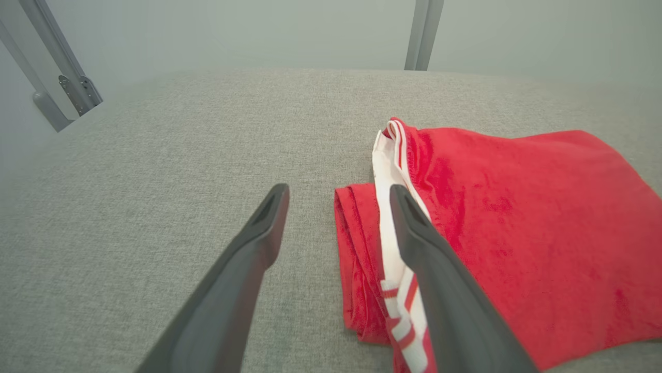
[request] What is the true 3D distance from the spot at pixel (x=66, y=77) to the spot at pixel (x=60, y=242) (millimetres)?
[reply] 905 millimetres
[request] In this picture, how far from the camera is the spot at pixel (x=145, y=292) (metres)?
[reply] 0.148 metres
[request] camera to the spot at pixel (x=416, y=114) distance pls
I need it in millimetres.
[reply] 281 millimetres
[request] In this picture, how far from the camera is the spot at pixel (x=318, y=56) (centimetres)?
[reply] 69.1 centimetres
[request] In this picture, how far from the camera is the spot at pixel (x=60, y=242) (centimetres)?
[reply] 16.9 centimetres
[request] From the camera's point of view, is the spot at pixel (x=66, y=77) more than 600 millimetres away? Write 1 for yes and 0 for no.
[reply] 1
